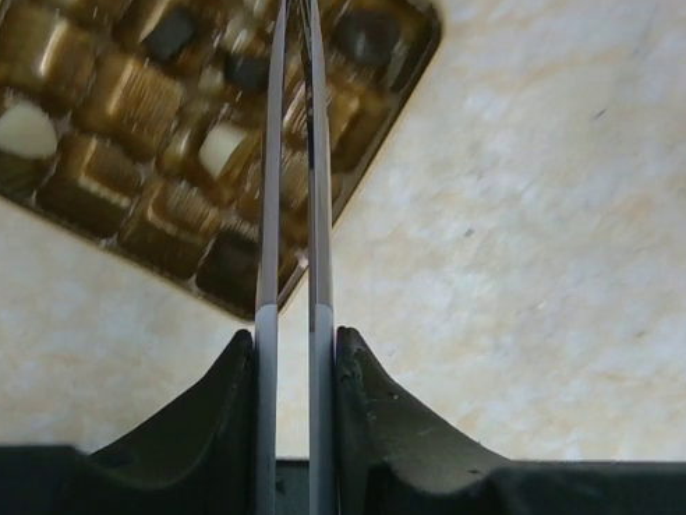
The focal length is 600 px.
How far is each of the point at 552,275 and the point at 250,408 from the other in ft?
0.992

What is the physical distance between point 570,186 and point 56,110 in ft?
0.941

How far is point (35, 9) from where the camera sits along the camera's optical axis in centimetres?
26.1

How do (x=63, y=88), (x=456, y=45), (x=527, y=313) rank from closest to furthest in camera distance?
(x=63, y=88) < (x=456, y=45) < (x=527, y=313)

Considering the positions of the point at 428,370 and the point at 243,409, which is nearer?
the point at 243,409

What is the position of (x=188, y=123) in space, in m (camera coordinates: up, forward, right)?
(0.068, 0.302, -0.079)

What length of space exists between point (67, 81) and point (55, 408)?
20.4 cm

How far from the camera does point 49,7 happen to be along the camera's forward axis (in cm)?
26.5

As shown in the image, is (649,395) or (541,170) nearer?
(541,170)

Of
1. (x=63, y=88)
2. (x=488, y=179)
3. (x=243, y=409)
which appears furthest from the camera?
(x=488, y=179)

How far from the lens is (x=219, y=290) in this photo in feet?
1.010

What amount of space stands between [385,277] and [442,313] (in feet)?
0.145

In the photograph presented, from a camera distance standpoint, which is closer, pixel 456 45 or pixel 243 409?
pixel 243 409

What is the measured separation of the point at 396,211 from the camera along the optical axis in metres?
0.357

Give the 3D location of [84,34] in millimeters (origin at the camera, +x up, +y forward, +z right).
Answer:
(107, 280, -124)

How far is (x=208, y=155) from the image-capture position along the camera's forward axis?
30.3cm

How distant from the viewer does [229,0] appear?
298 millimetres

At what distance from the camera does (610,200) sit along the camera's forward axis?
0.371m

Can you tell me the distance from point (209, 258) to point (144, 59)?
0.105 m

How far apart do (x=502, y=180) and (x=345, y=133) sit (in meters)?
0.104

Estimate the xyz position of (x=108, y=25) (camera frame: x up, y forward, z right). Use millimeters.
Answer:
(111, 282, -113)

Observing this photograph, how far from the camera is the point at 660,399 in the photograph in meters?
0.417

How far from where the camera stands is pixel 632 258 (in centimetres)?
38.4
